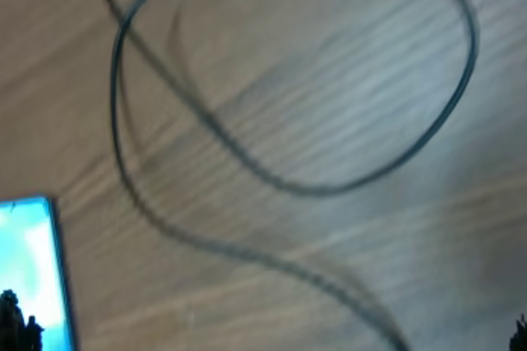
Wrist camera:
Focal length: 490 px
[request] Please report the left/right offset of the phone from the gripper.
[reply] Left 21.5cm.
[request] how far forward must the claw go to be level with the phone
[reply] About 25.8cm.
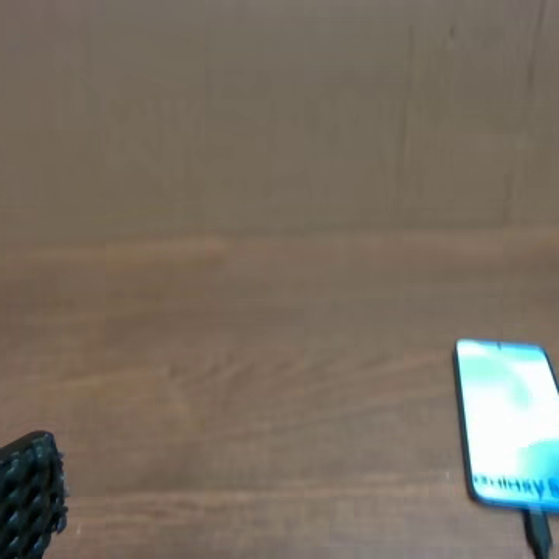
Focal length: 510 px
[request] Please report the left/right offset of the phone from the gripper.
[reply] Right 14.6cm.
[request] how far forward must the claw go to be level with the phone
[reply] About 18.9cm.
